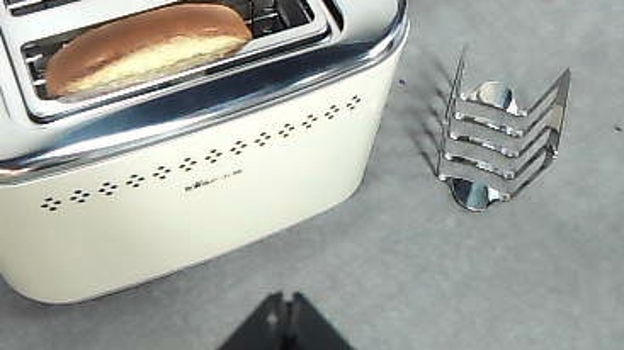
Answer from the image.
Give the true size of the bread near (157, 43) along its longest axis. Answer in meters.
0.094

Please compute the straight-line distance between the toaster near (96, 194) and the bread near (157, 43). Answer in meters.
0.078

